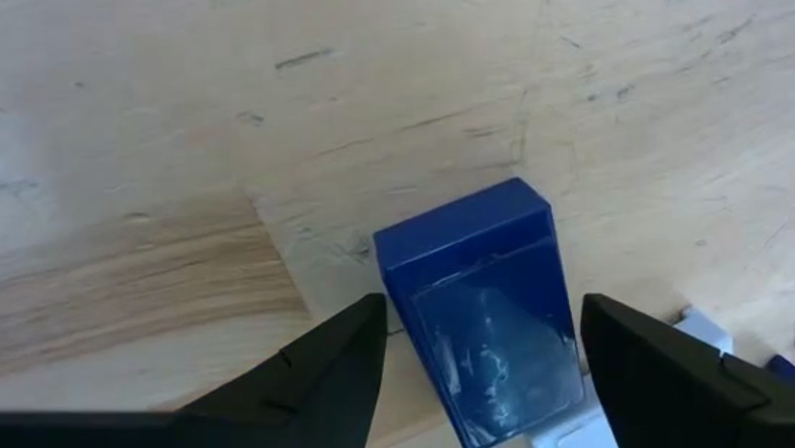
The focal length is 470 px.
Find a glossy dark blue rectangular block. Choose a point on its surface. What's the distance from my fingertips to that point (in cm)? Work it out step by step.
Where the fingertips would meet: at (487, 311), depth ≈ 11.0 cm
Glossy dark blue rectangular block: at (484, 319), depth ≈ 9.4 cm
Forward = object depth - fingertip depth = 9.4 - 11.0 = -1.6 cm
Right of the fingertips ≈ -0.2 cm
Down from the fingertips ≈ -0.1 cm
Distance = sqrt(forward^2 + right^2 + down^2) = sqrt((-1.6)^2 + (-0.2)^2 + (-0.1)^2) = 1.6 cm
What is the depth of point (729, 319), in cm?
13.8
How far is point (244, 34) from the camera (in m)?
0.074
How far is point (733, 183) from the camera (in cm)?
11.5
